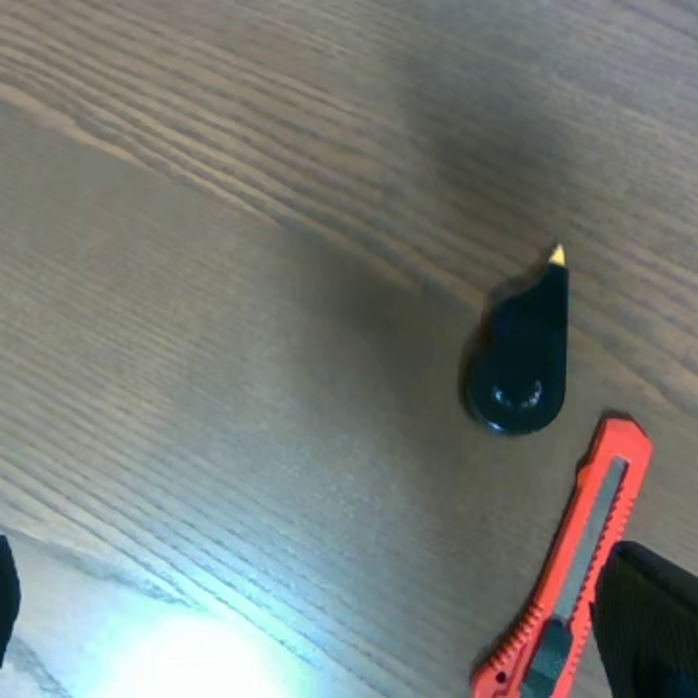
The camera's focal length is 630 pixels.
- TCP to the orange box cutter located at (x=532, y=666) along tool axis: 11.5 cm
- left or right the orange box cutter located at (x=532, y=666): Right
